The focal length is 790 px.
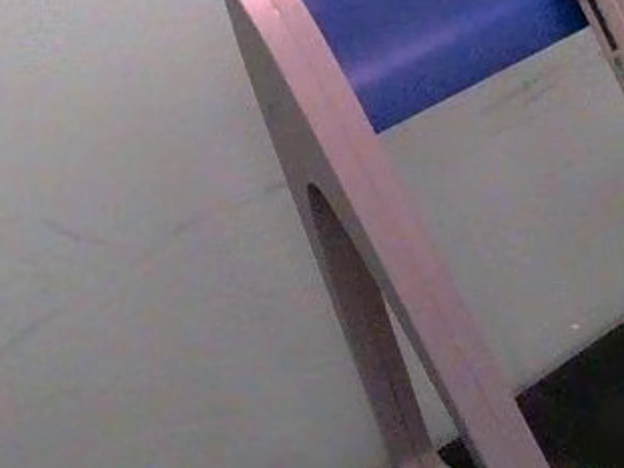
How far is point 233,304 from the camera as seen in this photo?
44.0cm

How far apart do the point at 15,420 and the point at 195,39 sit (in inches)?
8.57

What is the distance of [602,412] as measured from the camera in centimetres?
44.7

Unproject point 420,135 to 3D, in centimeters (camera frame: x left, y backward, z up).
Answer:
(-6.1, -44.1, 5.6)

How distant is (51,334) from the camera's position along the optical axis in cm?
41.5

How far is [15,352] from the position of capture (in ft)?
1.354

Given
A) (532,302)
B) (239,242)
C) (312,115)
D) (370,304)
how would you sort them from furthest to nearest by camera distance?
(532,302), (239,242), (370,304), (312,115)

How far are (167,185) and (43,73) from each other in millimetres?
82

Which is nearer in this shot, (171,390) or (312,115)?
(312,115)

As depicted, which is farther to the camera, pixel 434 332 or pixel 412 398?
pixel 412 398

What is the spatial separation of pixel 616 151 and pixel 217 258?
0.252 meters

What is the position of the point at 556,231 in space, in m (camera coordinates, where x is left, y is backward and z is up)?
(-0.151, -0.482, 0.001)

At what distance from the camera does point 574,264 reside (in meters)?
0.491

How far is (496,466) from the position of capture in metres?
0.295

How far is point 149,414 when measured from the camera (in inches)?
17.45

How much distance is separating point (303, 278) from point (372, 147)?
18.2 centimetres

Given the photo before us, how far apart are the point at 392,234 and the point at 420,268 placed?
0.65 inches

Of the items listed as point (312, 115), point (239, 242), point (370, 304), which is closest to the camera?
point (312, 115)

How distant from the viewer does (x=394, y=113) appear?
28.6 cm

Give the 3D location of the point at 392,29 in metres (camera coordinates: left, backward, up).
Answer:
(-0.029, -0.280, 0.074)

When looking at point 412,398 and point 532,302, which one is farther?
point 532,302

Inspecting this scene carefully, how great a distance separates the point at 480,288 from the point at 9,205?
0.876ft

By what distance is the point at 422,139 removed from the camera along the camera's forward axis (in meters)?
0.442
